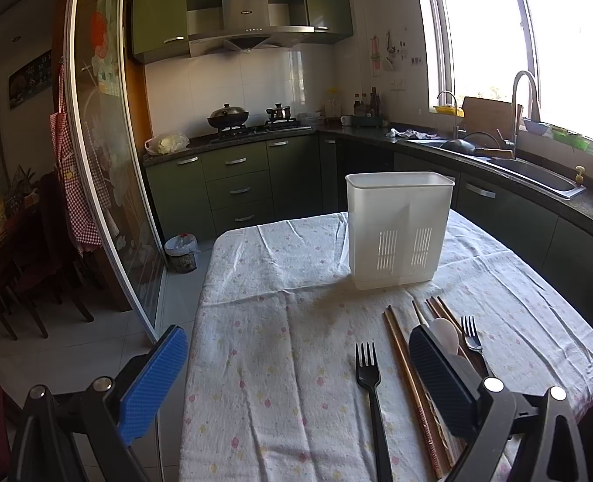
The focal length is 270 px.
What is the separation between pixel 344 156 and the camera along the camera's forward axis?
1600 mm

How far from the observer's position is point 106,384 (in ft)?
0.201

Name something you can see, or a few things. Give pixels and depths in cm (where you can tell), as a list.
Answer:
- white holder (399, 230): 33.3 cm
- table (265, 448): 18.9 cm
- white spoon (447, 339)

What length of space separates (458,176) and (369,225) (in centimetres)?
71.9

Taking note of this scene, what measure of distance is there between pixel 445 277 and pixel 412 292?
0.071m

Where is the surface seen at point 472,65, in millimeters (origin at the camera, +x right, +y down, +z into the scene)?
(1059, -1081, 1102)

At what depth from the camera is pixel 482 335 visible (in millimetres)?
270

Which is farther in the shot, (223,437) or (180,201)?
(180,201)

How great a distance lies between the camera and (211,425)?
21.2cm

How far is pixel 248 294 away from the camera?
1.312ft

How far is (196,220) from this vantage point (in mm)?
1886

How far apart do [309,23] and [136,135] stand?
1558 mm

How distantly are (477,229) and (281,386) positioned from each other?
20.99 inches

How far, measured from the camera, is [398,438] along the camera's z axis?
0.602 ft

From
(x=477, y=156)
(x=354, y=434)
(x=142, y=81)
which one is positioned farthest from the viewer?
(x=142, y=81)

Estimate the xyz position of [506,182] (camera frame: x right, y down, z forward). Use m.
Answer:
(0.634, -0.186, 0.616)

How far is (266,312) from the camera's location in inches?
14.11

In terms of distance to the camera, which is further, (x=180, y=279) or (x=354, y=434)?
(x=180, y=279)
